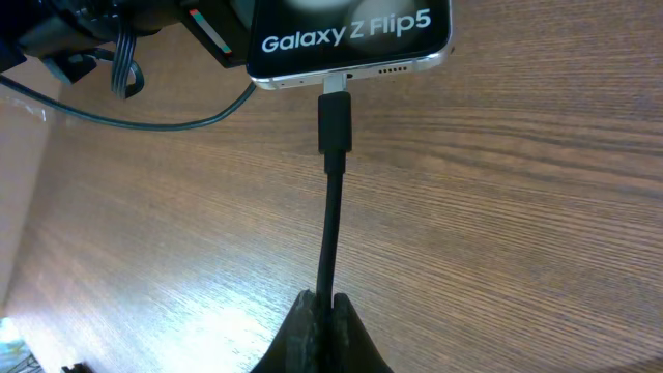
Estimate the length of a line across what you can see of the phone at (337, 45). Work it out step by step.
Real size ≈ 6.9 cm
Edges: (250, 45), (450, 45)
Size in the image = 450 − 250 = 200 px
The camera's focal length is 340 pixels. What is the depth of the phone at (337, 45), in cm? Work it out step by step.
Depth = focal length × real size / size in the image = 340 × 6.9 / 200 = 11.7 cm
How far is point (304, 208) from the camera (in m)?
0.278
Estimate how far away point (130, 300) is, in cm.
40.3
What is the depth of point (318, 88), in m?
0.292
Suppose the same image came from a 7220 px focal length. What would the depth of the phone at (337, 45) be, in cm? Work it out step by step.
Depth = focal length × real size / size in the image = 7220 × 6.9 / 200 = 249.1 cm
